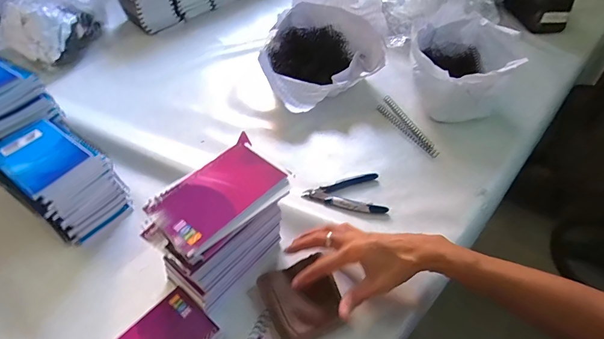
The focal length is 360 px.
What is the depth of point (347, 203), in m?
0.528
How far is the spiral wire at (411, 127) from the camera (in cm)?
62.4
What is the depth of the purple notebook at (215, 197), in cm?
37.4
